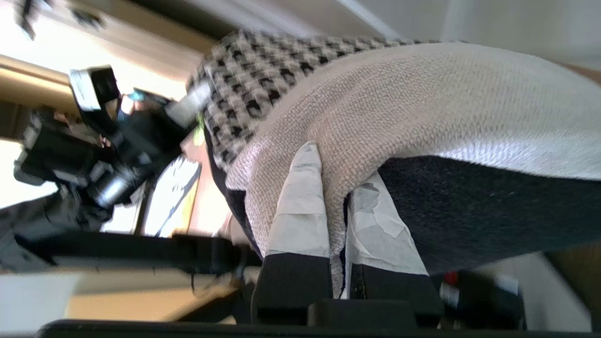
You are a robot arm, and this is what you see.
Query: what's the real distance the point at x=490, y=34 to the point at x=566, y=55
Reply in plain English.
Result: Straight-line distance, the point at x=490, y=34 to the point at x=566, y=55: 197 mm.
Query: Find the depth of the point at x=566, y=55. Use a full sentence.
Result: The distance between the camera and the point at x=566, y=55 comes out to 706 mm.
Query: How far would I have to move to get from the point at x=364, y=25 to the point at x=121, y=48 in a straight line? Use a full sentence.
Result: The point at x=364, y=25 and the point at x=121, y=48 sit about 569 mm from each other.
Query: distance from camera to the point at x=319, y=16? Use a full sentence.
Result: Seen from the camera, the point at x=319, y=16 lies at a depth of 672 mm.
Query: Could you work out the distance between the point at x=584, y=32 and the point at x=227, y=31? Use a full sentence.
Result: The real-world distance between the point at x=584, y=32 and the point at x=227, y=31 is approximately 825 mm.
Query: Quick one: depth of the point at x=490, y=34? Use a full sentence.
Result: From where the picture was taken, the point at x=490, y=34 is about 841 mm away.
